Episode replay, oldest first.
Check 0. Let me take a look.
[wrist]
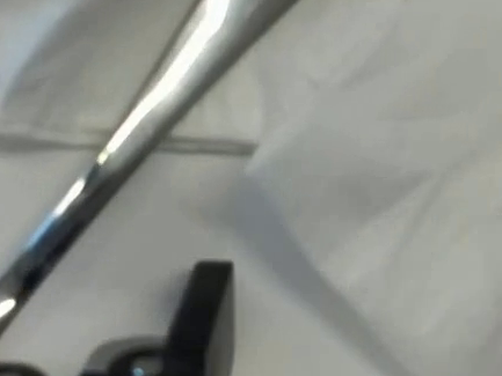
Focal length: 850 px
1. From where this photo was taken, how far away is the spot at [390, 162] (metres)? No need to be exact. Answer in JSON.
{"answer_m": 0.18}
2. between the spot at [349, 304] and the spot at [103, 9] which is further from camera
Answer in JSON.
{"answer": "spot at [349, 304]"}
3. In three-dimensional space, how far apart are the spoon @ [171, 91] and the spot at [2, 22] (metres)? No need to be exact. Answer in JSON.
{"answer_m": 0.04}
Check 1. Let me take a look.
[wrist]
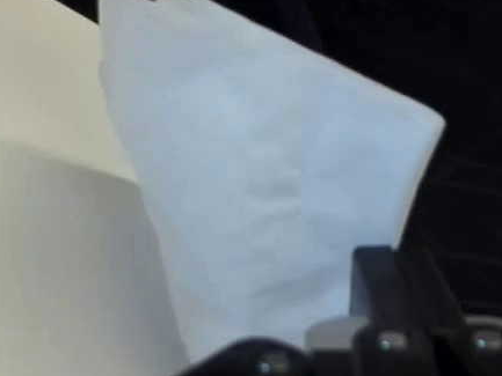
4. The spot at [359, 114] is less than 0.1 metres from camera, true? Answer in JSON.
{"answer": false}
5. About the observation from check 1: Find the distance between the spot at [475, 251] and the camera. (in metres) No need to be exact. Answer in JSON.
{"answer_m": 1.90}
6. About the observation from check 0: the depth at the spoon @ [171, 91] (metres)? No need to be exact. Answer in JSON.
{"answer_m": 0.16}
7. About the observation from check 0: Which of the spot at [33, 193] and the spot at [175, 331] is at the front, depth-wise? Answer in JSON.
{"answer": "spot at [175, 331]"}
